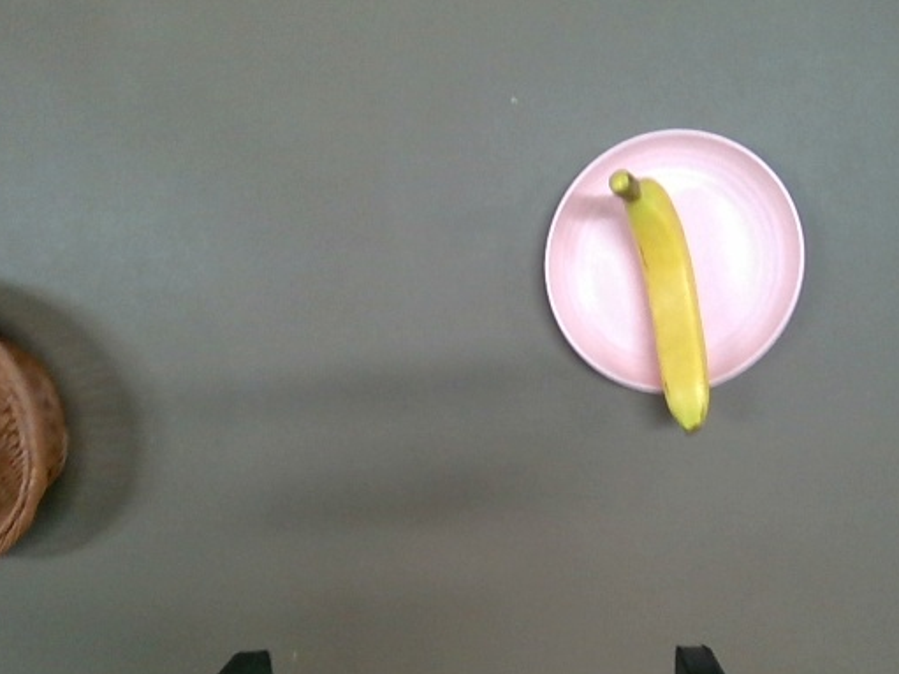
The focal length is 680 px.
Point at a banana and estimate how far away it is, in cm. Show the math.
Location: (658, 231)
Endpoints: (639, 180), (702, 420)
Apparent size = √((702 − 639)² + (420 − 180)²) = 248 px
Real size ≈ 19.0 cm
Distance from the camera = focal length × real size / apparent size = 680 × 19.0 / 248 = 52.1 cm
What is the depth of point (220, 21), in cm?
52.9
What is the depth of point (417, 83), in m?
0.529
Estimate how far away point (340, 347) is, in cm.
57.6
